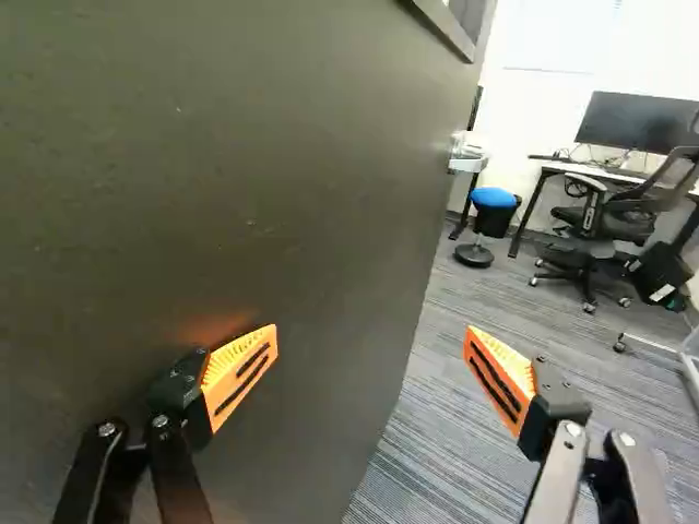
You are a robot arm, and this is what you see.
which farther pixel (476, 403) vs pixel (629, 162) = pixel (629, 162)
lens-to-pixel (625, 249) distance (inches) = 90.6
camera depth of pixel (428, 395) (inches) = 45.4
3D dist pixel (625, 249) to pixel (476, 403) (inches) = 92.7
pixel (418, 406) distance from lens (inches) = 43.8
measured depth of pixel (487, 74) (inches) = 91.5
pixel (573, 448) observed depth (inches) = 3.7
